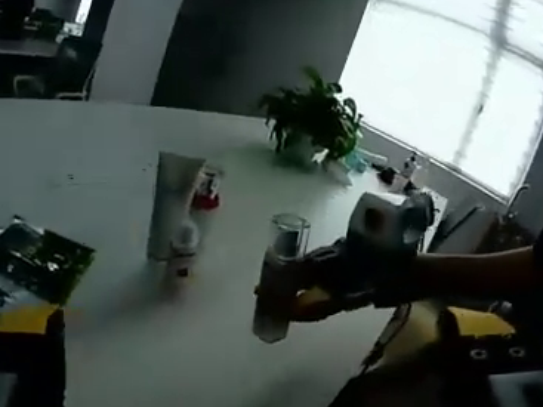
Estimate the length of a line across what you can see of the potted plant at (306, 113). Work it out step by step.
Physical span: about 33.2 cm
Endpoints: (290, 89), (337, 158)
Span in the image = sqrt((337 - 290)^2 + (158 - 89)^2) = 83 px
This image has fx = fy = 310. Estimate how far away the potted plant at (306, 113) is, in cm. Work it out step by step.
Depth = focal length * physical span / span in the image = 310 * 33.2 / 83 = 124.0 cm
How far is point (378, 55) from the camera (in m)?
2.422
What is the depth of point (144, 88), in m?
3.038
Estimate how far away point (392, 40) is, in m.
2.322
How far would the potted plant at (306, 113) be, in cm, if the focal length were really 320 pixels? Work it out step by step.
Depth = focal length * physical span / span in the image = 320 * 33.2 / 83 = 128.0 cm
